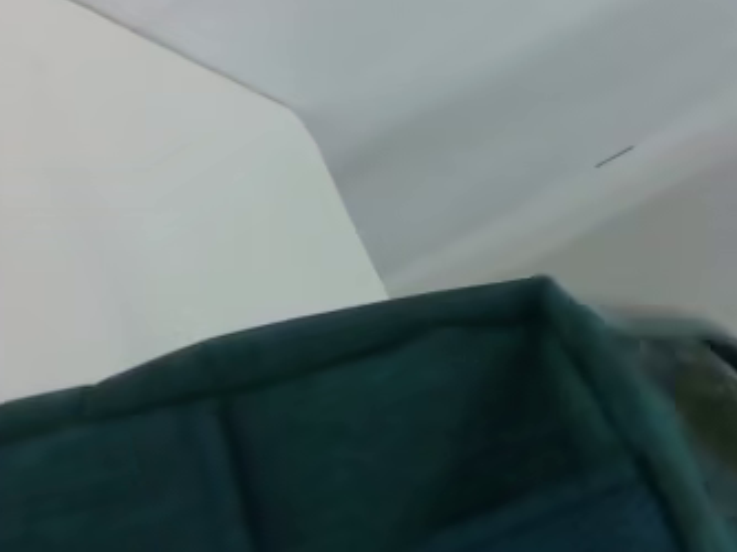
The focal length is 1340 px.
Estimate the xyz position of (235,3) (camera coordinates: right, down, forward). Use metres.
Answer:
(-0.065, -0.132, 0.673)

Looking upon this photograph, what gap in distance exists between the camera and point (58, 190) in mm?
515

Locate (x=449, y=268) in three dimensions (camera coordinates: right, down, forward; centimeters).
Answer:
(8.4, -0.8, 139.9)

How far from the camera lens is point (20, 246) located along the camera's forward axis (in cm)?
46.9

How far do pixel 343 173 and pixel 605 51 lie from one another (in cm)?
20.4

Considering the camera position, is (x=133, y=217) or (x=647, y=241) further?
(x=647, y=241)

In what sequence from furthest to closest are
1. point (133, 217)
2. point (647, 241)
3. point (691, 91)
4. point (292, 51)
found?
point (647, 241) > point (691, 91) > point (292, 51) > point (133, 217)

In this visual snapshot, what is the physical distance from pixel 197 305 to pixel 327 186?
0.871 ft

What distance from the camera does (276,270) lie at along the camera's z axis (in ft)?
2.252

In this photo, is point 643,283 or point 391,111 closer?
point 391,111

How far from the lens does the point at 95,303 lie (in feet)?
1.634

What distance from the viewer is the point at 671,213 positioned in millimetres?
1449

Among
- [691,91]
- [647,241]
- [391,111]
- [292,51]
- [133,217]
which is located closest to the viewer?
[133,217]

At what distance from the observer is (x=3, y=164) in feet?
1.598

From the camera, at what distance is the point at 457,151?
103.6cm

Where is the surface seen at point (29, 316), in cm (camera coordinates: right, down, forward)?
(-11.3, 1.4, 45.4)

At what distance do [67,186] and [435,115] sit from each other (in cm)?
45.9

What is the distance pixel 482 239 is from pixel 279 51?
0.621 meters

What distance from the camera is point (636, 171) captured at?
1327 mm

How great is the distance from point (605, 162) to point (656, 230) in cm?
23.5

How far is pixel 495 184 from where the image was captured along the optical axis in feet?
3.824

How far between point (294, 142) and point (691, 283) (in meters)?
0.769
